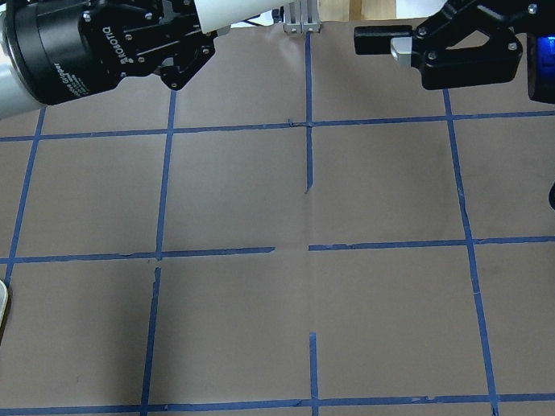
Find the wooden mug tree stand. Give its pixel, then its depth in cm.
(358, 3), 116.9 cm
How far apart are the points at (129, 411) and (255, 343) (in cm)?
20.1
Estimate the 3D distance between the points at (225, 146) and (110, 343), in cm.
37.9
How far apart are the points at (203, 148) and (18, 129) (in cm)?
34.0
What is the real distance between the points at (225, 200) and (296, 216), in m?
0.120
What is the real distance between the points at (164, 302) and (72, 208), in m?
0.243
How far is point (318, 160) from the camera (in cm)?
94.8
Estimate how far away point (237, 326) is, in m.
0.834
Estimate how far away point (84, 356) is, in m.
0.831
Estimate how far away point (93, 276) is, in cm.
88.4
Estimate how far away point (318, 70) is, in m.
1.032
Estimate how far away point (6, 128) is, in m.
1.014
